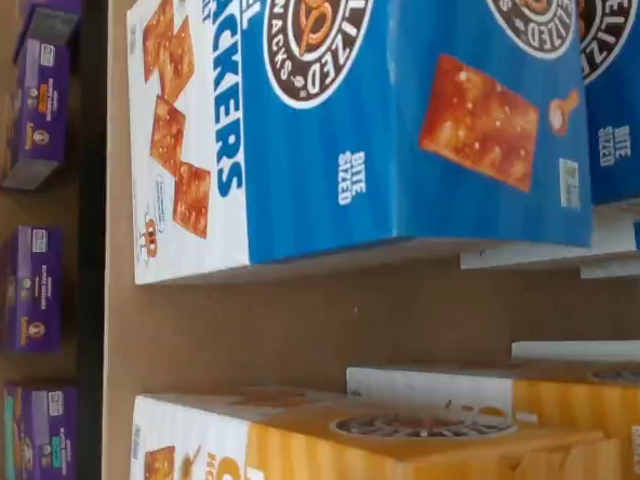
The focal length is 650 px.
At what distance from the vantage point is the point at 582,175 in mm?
180

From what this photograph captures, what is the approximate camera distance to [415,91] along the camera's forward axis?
0.15m

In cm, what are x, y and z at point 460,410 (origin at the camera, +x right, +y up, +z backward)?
(6.4, -7.8, -29.8)

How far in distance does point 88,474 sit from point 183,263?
152 millimetres

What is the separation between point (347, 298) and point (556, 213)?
229 mm

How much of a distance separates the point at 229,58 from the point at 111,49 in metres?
0.14

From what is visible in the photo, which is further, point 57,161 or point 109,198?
point 57,161

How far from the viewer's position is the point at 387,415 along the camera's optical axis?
0.675 ft

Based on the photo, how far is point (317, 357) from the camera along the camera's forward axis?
37.5 centimetres

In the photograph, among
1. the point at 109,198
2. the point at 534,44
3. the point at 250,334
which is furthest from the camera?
the point at 250,334

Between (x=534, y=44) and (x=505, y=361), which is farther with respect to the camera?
(x=505, y=361)

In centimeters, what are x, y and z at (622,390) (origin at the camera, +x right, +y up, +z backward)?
(10.6, -5.3, -22.7)

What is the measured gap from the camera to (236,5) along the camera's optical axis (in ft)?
0.75

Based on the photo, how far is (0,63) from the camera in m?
0.93

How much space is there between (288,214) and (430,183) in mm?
55

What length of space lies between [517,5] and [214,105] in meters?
0.12

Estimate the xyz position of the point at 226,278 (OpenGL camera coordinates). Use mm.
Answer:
(-42, -17, -295)

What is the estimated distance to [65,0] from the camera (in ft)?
2.55

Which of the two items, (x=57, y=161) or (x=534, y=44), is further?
(x=57, y=161)

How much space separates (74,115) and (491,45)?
0.91 m

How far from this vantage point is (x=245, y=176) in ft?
0.72

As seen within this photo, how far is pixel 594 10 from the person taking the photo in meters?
0.24

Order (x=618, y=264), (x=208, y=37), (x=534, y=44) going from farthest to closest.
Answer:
(x=618, y=264), (x=208, y=37), (x=534, y=44)
